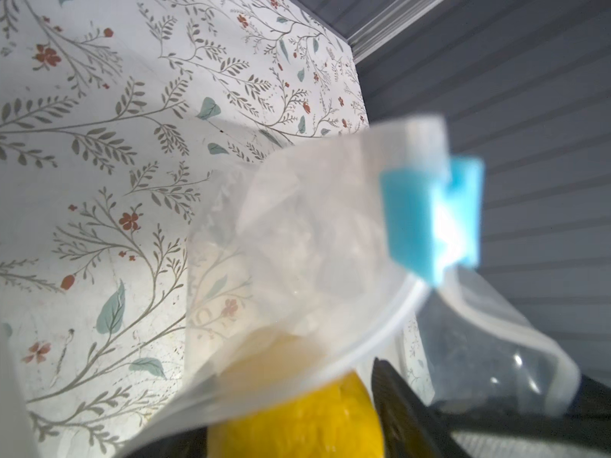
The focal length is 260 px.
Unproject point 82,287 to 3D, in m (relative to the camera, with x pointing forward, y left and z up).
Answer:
(0.158, 0.143, -0.035)

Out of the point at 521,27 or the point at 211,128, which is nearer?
the point at 211,128

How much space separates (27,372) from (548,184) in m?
0.648

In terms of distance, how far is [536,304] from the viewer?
0.469m

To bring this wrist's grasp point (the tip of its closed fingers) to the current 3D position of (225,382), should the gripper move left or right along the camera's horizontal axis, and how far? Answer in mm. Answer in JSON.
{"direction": "left", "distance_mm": 21}

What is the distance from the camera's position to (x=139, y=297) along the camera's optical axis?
18.0 cm

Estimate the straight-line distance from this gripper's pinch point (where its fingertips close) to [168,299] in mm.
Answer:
143

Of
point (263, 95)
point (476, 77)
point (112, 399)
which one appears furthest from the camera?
point (476, 77)

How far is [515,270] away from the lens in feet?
1.579

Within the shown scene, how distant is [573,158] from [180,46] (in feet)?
1.875

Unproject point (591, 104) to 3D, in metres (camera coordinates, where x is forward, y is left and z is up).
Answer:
(0.403, -0.426, 0.175)

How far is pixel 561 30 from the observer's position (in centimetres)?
41.3

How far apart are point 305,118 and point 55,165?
0.972 ft

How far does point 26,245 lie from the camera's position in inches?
5.60

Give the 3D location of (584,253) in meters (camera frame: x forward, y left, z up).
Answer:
(0.425, -0.439, -0.036)

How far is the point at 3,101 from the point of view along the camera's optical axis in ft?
0.476

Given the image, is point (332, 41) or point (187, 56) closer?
point (187, 56)

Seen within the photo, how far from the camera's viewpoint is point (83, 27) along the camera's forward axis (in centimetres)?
18.4

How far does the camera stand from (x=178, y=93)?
0.761ft

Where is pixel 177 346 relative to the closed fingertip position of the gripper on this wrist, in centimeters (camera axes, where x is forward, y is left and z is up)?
(9.9, 9.4, -3.4)

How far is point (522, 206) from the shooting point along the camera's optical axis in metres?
0.464

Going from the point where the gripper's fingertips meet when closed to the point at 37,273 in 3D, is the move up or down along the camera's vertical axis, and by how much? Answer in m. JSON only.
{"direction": "up", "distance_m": 0.026}

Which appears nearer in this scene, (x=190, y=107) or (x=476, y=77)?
(x=190, y=107)

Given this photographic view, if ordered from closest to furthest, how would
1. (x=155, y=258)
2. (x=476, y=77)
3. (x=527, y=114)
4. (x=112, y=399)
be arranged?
(x=112, y=399), (x=155, y=258), (x=527, y=114), (x=476, y=77)

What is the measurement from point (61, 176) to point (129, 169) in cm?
4.0

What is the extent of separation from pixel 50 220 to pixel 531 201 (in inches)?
24.61

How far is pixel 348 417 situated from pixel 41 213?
0.198 meters
